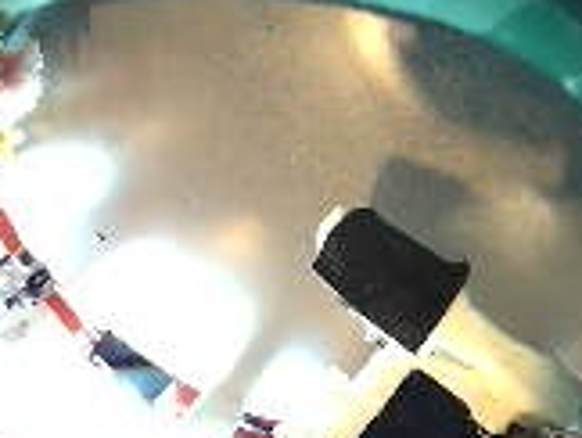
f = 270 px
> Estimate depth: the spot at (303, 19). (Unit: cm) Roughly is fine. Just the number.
7
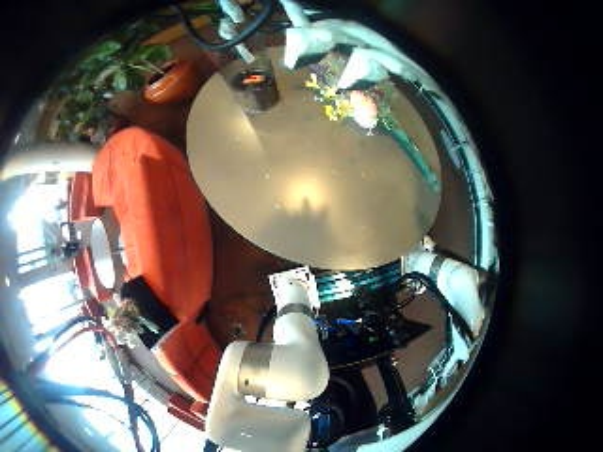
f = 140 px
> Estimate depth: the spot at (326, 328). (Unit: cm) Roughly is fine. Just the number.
45
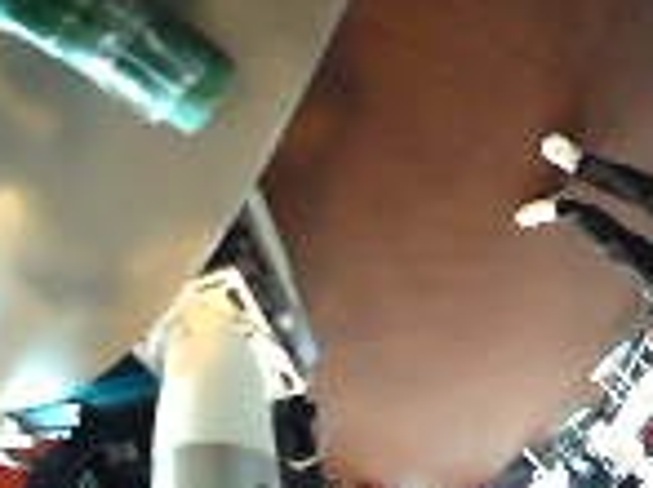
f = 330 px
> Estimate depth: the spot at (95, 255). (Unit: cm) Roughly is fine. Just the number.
17
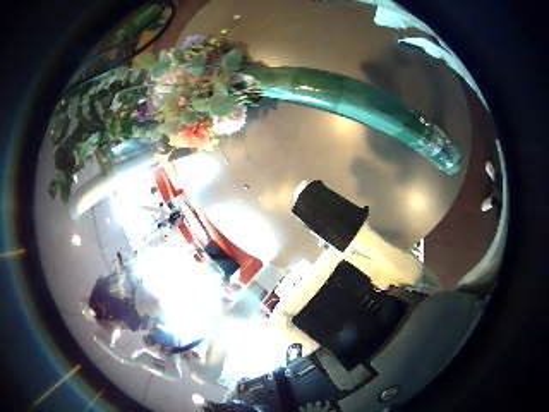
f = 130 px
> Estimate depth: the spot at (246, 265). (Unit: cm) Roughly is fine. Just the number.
122
